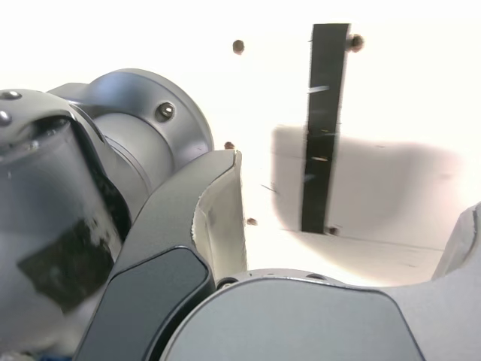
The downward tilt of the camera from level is 52 deg.
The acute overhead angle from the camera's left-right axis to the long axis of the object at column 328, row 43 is 86 deg.
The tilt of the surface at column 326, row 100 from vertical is 90 deg.
